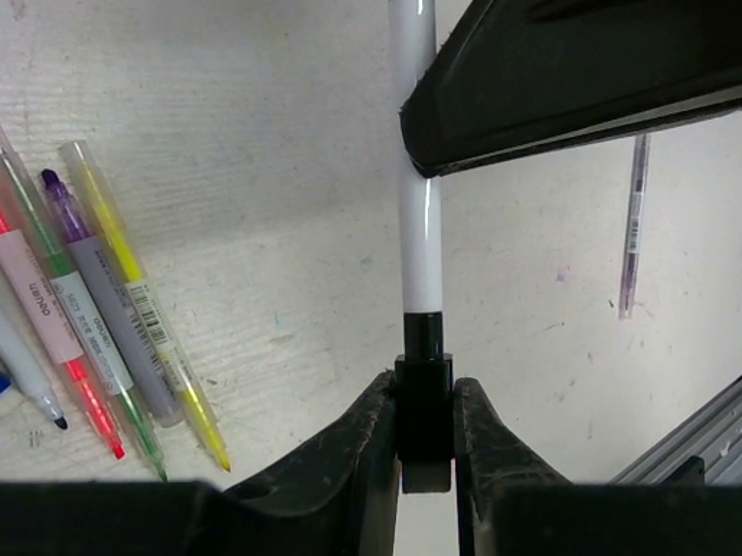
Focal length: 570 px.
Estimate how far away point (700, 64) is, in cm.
10.1
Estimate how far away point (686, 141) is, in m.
0.493
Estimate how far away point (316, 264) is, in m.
0.275
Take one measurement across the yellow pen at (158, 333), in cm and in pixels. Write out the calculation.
True size ≈ 14.1 cm
Edge pixels: (71, 143), (220, 466)
Size in pixels = √((220 − 71)² + (466 − 143)²) = 356 px
